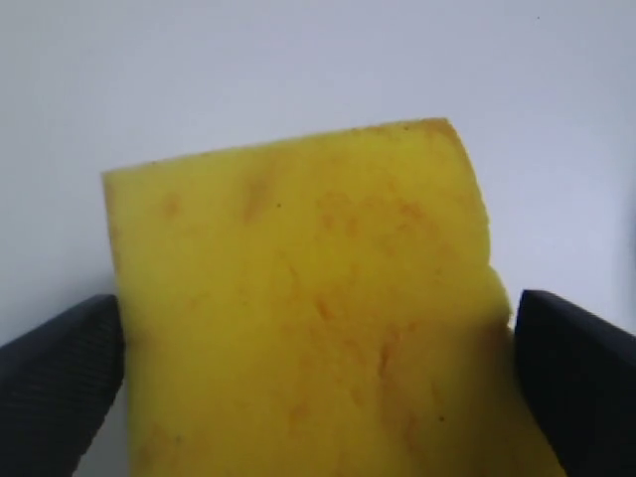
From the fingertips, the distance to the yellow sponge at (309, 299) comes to 0.5 in.
